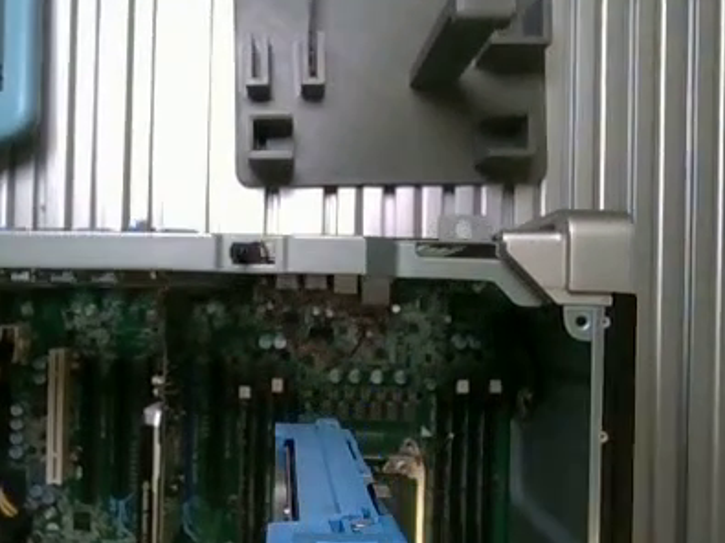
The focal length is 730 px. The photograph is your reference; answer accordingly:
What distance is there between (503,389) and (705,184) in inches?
7.81

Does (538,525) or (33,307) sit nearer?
(538,525)

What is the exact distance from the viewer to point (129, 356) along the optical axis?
45.3 centimetres

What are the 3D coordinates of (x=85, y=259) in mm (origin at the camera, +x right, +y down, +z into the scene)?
(-121, -5, 305)

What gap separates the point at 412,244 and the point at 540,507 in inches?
7.22

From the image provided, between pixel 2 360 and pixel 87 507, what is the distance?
0.394ft

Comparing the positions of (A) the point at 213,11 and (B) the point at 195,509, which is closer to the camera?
(B) the point at 195,509

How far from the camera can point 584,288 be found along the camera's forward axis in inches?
12.89

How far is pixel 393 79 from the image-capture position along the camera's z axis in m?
0.491

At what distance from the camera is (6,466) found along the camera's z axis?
435 mm

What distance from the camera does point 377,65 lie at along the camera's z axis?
0.491 m

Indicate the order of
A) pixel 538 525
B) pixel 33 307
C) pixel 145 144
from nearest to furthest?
pixel 538 525 < pixel 33 307 < pixel 145 144

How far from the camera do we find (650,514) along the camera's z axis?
0.499m

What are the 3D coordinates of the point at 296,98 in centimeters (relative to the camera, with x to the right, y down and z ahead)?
(-4.5, -11.5, 48.3)

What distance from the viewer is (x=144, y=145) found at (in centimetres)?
47.7

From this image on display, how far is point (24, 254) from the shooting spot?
0.990 feet

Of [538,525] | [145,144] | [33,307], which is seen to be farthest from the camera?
[145,144]

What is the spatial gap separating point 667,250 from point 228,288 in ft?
0.966

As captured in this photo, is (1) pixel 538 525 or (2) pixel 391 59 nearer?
(1) pixel 538 525

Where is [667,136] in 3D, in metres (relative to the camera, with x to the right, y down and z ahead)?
(0.202, -0.090, 0.516)

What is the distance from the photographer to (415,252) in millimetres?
336

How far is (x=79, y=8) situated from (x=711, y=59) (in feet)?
1.407
